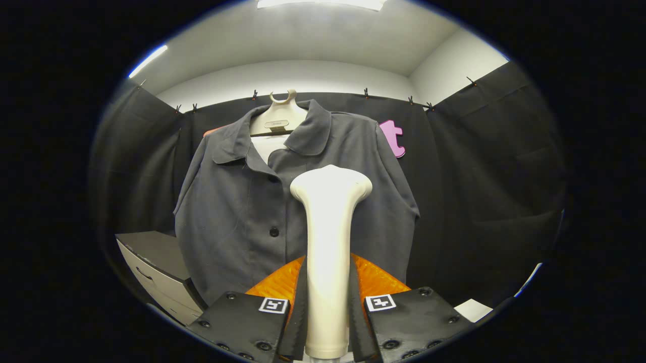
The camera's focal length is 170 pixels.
- Relative to the camera, is the point at <300, 82> nearer than the point at <248, 256>? Answer in JSON.
- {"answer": false}
- Could you estimate how far the point at <330, 96> is from the camera, in mm? Answer in JSON.
- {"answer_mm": 940}
- Find the depth of the point at <401, 105>. Report lengths in mm. Answer in JSON.
- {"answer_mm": 972}
- Please tell me the depth of the point at <288, 207> as seen from the camera. Report lengths in mm. Answer in JSON.
- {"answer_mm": 247}
- What's the range from the camera to the point at <314, 67>, in mm? Answer in JSON.
- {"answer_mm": 1454}
- Determine whether the point at <269, 213> is located at a distance greater than 100 mm from the camera. Answer in JSON.
- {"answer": true}
- How much is the distance from the point at <300, 82> to the point at <314, 67>, in mm? Answer in JSON.
- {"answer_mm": 416}
- How long would a straight line from the point at <401, 105> to the point at <330, 96> be, in mm? Answer in JSON.
- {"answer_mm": 523}
